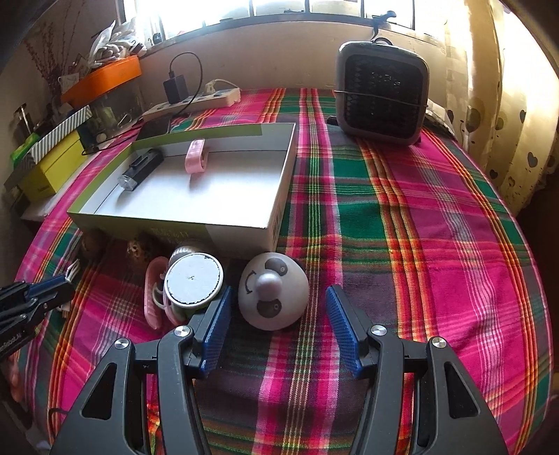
1. With scissors working down from the picture's top, which of the panda ball or the pink clip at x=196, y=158 do they reach first?
the pink clip
2. With y measured downward from the top of the image, whose center has the lower y number, the panda ball or the pink clip?
the pink clip
3. Assuming identical actual sizes, which would cover fewer pixels: the pink clip or the panda ball?
the pink clip
